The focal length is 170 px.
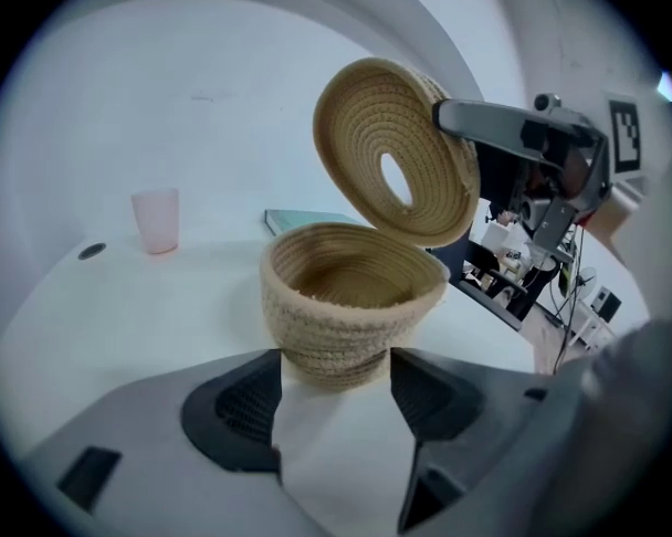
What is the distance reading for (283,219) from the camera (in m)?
0.369

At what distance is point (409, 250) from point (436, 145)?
120 millimetres

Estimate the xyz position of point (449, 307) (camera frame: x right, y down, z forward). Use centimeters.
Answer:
(19.6, 6.9, 25.4)

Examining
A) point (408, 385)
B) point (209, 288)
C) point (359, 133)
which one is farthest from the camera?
point (209, 288)

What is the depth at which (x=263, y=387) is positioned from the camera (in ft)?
0.206

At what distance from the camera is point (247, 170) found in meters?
0.329

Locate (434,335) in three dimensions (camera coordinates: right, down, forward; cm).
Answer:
(13.0, 8.9, 19.4)

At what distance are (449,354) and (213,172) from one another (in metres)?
0.536

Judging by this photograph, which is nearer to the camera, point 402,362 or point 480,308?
point 402,362

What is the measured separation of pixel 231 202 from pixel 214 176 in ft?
0.241

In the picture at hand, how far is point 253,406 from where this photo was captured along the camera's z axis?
2.14 inches

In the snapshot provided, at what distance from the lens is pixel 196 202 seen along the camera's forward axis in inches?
11.82

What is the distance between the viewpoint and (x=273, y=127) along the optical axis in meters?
0.304

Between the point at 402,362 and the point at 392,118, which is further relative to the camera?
the point at 392,118

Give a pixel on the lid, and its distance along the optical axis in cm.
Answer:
[395,148], 12.9 cm

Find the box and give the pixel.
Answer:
[350, 303]

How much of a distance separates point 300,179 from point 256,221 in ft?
0.526

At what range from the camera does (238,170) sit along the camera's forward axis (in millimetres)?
318

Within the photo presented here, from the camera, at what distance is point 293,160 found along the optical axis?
373 mm
